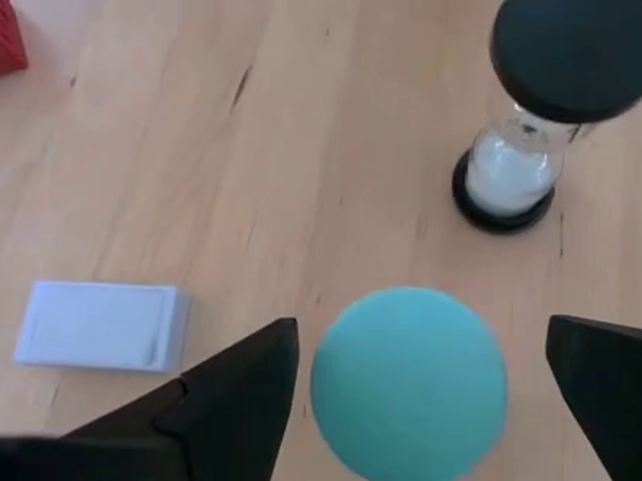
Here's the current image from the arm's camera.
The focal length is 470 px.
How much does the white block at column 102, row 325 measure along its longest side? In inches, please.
2.5 in
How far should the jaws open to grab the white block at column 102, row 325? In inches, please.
1.4 in
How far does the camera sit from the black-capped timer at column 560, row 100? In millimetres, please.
122 mm
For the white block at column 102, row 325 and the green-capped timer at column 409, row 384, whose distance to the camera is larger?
The white block
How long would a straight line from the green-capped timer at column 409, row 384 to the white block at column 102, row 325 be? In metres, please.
0.149 m
